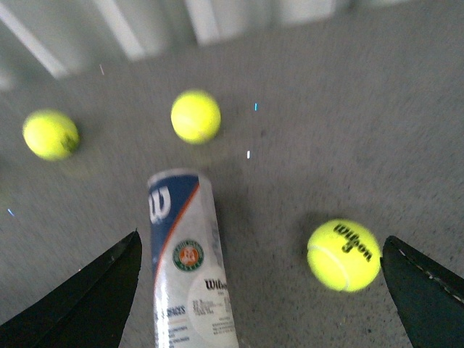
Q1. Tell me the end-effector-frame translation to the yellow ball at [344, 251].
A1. 93 millimetres to the right, 120 millimetres down and 117 millimetres forward

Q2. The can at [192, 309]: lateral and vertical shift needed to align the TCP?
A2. 44 millimetres to the left and 162 millimetres down

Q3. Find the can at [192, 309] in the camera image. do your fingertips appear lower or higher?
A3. higher

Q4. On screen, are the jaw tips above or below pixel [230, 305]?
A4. above

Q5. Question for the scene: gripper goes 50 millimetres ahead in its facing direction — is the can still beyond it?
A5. yes

